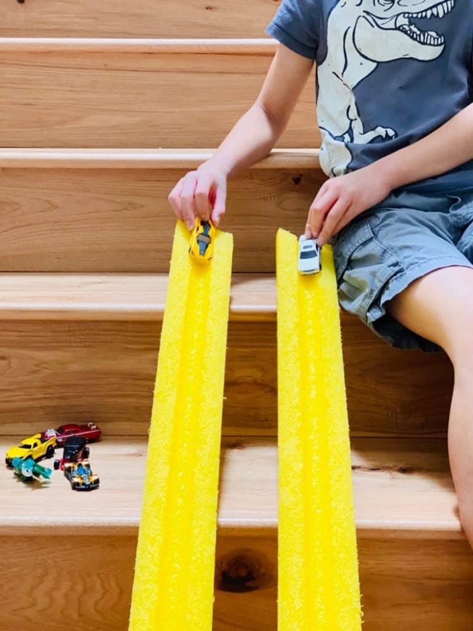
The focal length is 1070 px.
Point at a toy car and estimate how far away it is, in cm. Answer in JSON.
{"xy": [74, 431], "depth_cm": 133.8}
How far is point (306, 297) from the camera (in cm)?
126.4
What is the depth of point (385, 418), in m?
1.359
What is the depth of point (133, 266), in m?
1.512
